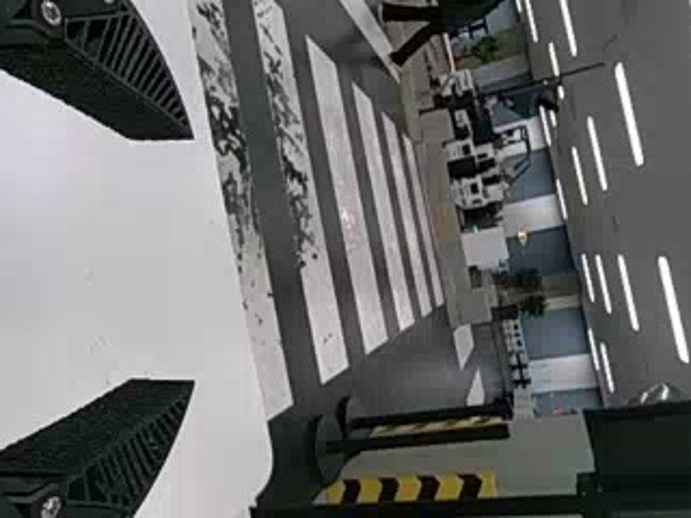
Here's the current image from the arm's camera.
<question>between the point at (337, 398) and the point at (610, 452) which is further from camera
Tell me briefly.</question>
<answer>I'd go with the point at (337, 398).</answer>
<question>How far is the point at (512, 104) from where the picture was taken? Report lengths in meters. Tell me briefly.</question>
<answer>I'd say 6.11 m.</answer>
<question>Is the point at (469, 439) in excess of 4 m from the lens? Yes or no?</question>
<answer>No</answer>
